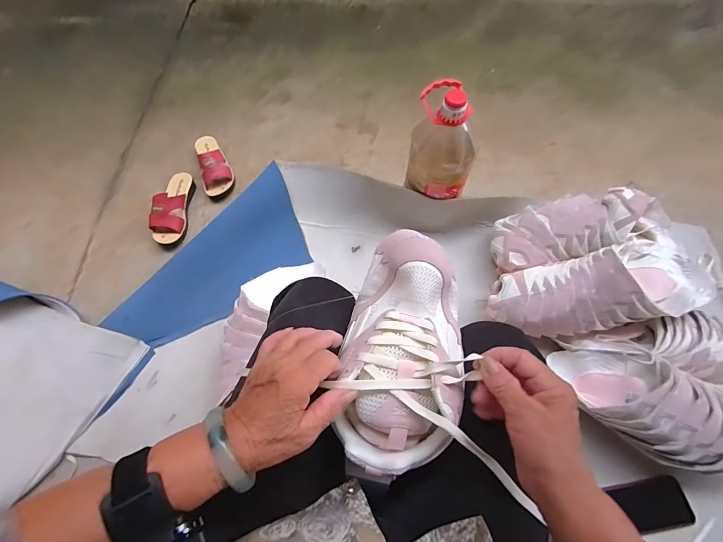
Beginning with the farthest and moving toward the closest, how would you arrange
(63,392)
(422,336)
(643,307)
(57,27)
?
1. (57,27)
2. (63,392)
3. (643,307)
4. (422,336)

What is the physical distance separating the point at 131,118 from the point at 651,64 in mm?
1881

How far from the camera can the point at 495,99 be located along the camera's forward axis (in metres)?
1.21

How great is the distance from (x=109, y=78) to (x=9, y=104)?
30.4 centimetres

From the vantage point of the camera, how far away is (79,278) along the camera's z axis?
35.36 inches

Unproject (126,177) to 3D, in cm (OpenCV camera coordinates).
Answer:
(-69.9, -27.7, 104.0)

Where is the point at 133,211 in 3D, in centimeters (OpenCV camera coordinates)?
(-64.0, -16.8, 98.2)

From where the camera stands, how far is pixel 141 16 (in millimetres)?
1381

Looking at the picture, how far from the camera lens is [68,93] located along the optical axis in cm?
117.6

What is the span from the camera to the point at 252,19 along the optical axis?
4.700 ft

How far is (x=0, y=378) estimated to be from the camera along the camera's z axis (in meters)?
0.78

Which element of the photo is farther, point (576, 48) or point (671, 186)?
point (576, 48)

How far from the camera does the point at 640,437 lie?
0.65 metres

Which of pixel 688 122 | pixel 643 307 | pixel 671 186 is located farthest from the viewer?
pixel 688 122

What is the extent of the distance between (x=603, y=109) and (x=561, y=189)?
0.45m

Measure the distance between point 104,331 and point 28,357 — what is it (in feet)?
0.55

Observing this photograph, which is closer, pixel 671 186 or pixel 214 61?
pixel 671 186

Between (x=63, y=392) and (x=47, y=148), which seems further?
(x=47, y=148)

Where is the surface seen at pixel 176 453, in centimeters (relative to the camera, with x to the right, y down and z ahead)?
(-13.2, 13.0, 25.0)

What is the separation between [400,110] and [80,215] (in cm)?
100.1

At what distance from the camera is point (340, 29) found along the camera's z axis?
139.6cm

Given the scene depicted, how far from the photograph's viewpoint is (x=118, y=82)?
1205 millimetres

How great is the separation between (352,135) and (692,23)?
5.072 feet
